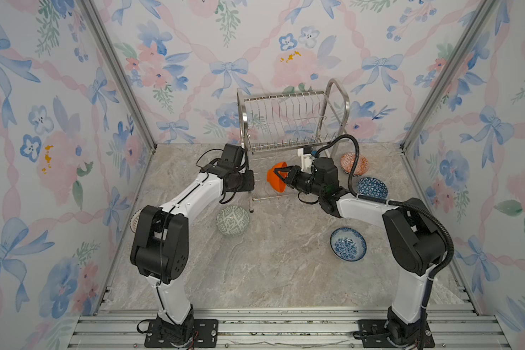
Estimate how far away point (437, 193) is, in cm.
104.4
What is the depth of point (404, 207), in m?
0.566
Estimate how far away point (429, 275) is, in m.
0.552
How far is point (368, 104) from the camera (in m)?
1.096
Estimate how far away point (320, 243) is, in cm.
93.2
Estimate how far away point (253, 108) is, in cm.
111.9
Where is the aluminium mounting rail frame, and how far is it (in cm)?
(246, 345), 74.3 cm
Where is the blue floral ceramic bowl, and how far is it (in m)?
(347, 244), 0.915 m
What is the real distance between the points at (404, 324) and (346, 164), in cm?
64.1
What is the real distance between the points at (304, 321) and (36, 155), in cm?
82.7
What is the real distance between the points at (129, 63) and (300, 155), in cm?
69.3
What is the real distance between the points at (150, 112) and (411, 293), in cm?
109.9
